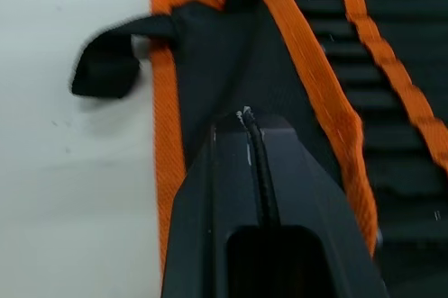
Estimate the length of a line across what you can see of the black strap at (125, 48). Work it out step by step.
Real size ≈ 4.5 cm
Opposite edges: (81, 95), (158, 15)
Size in the image = √((158 - 81)² + (95 - 15)²) = 111 px
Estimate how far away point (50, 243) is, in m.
0.10
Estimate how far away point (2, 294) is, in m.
0.09
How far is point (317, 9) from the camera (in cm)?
16.4
